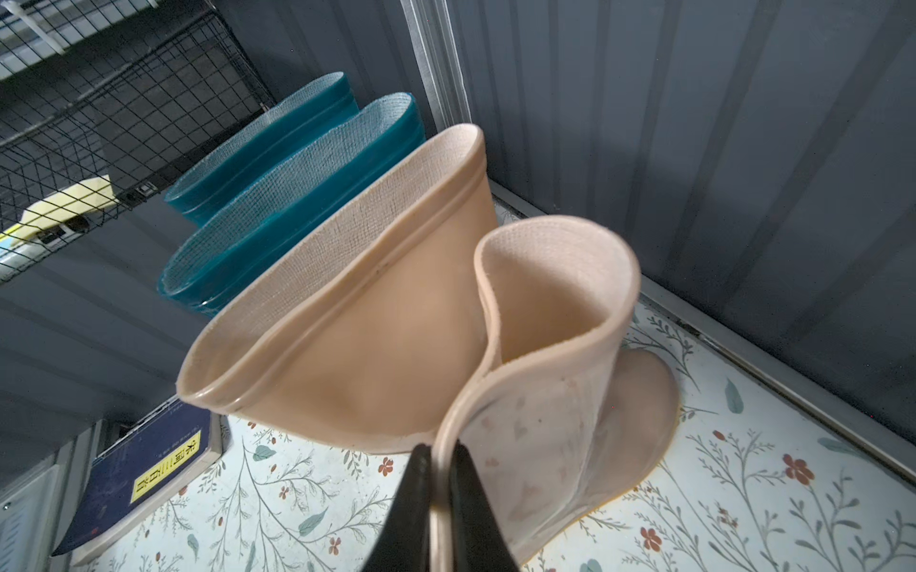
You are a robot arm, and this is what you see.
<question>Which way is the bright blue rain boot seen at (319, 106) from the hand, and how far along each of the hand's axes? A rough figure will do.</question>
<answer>left: 102 mm, up: 90 mm and forward: 227 mm</answer>
